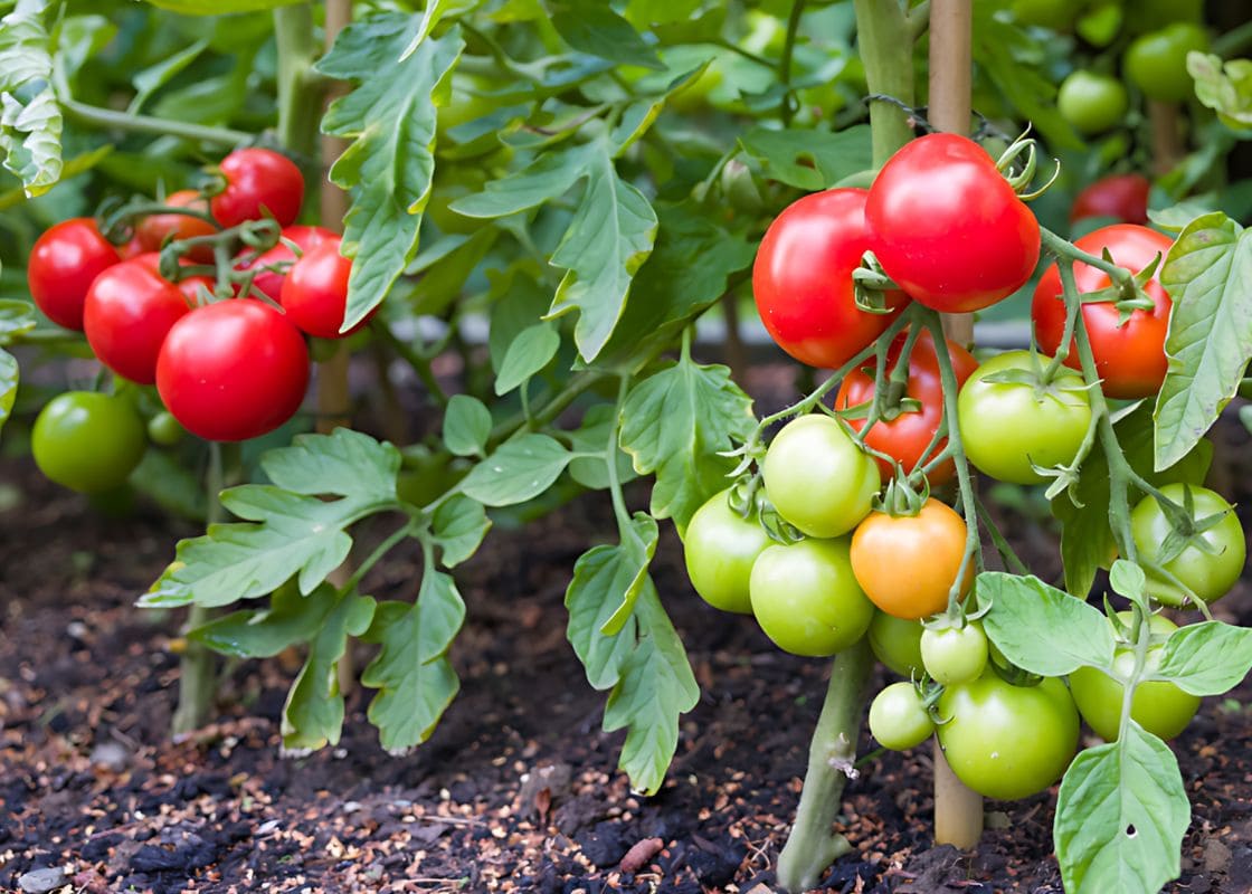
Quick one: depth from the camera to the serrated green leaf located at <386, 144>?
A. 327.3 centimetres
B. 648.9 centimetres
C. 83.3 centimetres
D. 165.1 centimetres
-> C
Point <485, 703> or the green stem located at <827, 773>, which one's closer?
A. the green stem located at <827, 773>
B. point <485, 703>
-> A
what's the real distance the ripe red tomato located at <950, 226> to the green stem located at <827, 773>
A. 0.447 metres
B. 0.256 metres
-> B
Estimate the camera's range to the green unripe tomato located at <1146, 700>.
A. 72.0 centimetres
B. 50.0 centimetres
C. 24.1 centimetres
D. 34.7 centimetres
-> A
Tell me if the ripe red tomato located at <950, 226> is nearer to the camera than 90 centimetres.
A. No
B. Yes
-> B
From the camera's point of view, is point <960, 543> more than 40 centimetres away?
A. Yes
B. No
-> A
